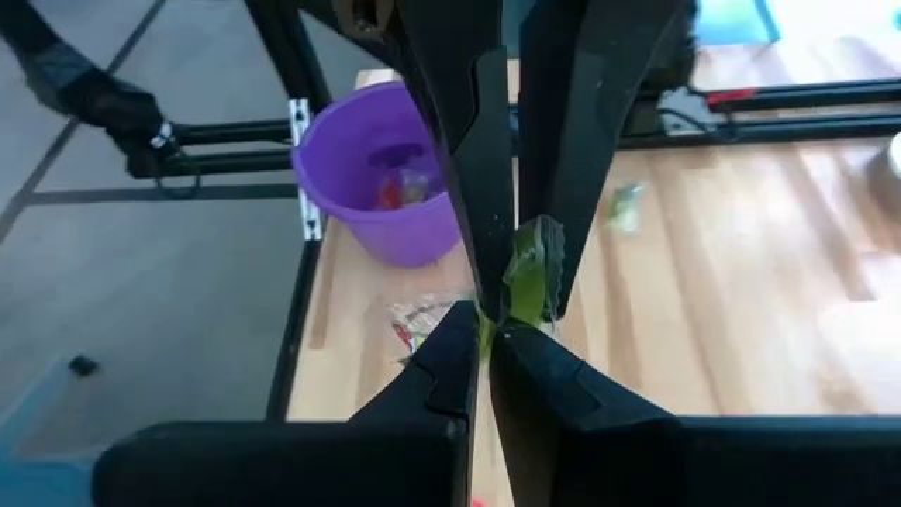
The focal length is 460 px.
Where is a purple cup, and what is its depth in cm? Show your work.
Position in the image: (368, 140)
Opposite edges: (336, 104), (417, 266)
Apparent size = sqrt((417 - 336)**2 + (266 - 104)**2) = 181 px
Actual size ~ 17.3 cm
Distance from the camera = focal length * actual size / apparent size = 460 * 17.3 / 181 = 44.0 cm
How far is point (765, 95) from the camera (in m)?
0.536
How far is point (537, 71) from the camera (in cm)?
9.9
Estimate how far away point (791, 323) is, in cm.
40.8
